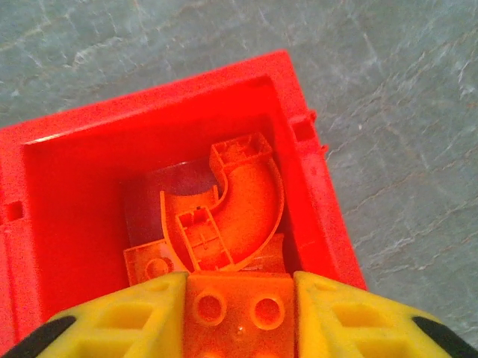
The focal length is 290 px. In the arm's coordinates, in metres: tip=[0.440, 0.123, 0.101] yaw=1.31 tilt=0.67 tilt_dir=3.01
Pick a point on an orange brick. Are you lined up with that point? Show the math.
Orange brick: at (237, 309)
Going straight down, the gripper lands at: (243, 286)
Offset right in the picture ≈ 0.000 m
Offset up in the picture ≈ -0.004 m
Picture right, in the arm's axes = (cos(yaw), sin(yaw)) = (cos(1.31), sin(1.31)) = (0.258, 0.966)
Picture up, in the arm's axes = (-sin(yaw), cos(yaw)) = (-0.966, 0.258)
Move = offset right × picture right + offset up × picture up = 0.000 × (0.258, 0.966) + (-0.004) × (-0.966, 0.258) = (0.004, -0.001) m
Goal = tip + move = (0.440, 0.123) + (0.004, -0.001) = (0.444, 0.122) m
Length of the move = √(0.004² + (-0.001)²) = 0.004 m
Lined up (within 0.02 m)? 0.004 < 0.02, so yes
